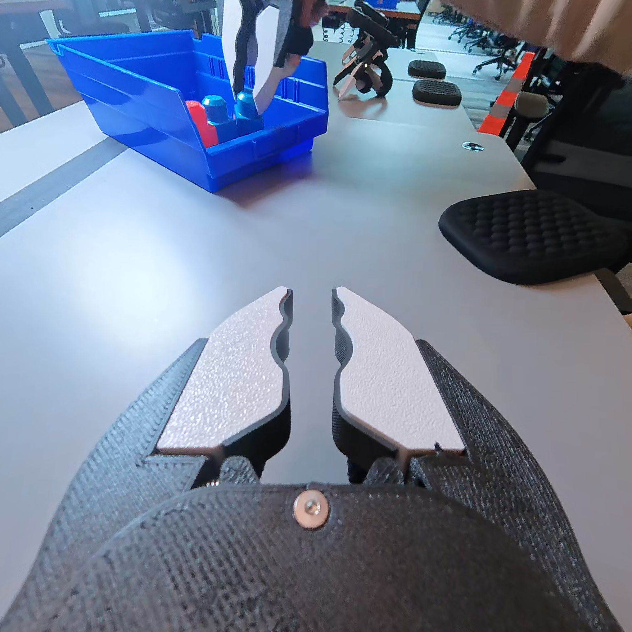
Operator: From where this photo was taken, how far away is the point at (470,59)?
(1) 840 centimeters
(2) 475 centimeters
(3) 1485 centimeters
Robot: (2) 475 centimeters
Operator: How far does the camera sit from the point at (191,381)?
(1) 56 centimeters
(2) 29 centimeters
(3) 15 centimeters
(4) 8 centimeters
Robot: (4) 8 centimeters
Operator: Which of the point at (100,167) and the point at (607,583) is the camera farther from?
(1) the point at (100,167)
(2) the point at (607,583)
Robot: (1) the point at (100,167)
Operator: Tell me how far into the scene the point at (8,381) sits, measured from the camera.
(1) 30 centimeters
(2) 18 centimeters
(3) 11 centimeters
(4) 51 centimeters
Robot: (2) 18 centimeters
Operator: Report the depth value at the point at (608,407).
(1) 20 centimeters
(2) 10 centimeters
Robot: (1) 20 centimeters
